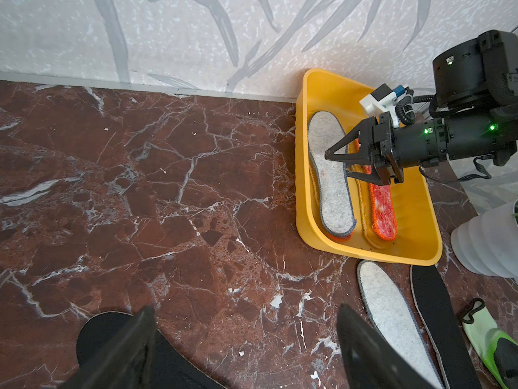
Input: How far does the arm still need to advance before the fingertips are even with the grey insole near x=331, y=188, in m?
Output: Roughly 0.287 m ahead of the tips.
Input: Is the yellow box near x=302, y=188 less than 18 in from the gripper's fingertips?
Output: yep
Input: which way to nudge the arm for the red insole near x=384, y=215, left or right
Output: Going by the photo, right.
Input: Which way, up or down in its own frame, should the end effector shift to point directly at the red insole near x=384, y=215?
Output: To aim directly at the red insole near x=384, y=215, the end effector must shift, in its own frame, down.
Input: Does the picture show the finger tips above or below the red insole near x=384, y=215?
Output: The finger tips appear below the red insole near x=384, y=215 in the picture.
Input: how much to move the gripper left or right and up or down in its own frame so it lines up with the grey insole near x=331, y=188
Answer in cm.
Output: The gripper should go 14.8 cm to the right and 8.0 cm down.
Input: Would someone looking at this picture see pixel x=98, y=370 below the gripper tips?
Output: Yep.
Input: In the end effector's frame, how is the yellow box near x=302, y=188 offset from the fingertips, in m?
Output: The fingertips will meet the yellow box near x=302, y=188 after a gripper-frame move of 0.085 m to the right, 0.058 m down and 0.242 m forward.
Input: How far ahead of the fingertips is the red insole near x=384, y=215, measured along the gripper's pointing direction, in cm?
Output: About 28.7 cm, forward only.
